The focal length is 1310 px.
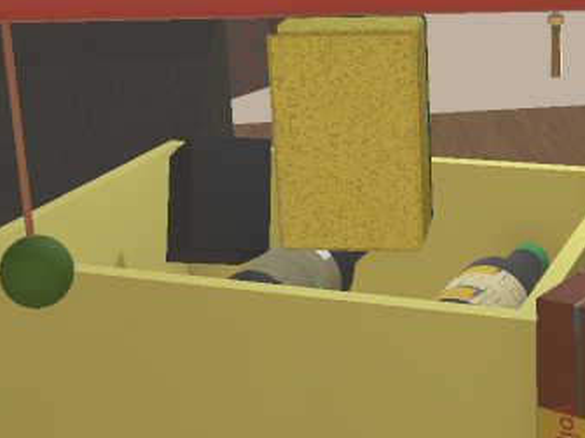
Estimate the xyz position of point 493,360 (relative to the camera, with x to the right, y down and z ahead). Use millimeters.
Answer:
(113, 79, 735)

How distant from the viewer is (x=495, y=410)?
2.444ft

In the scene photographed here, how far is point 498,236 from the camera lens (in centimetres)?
102.4

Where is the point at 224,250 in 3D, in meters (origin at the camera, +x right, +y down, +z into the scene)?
(-0.048, 0.022, 0.938)

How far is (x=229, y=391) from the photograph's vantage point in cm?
81.9

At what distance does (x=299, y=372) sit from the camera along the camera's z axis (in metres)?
0.793

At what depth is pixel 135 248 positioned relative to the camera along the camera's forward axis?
1076mm

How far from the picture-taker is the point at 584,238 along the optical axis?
83.8cm

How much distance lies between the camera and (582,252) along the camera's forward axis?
816 millimetres

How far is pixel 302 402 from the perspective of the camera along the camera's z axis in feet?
2.618
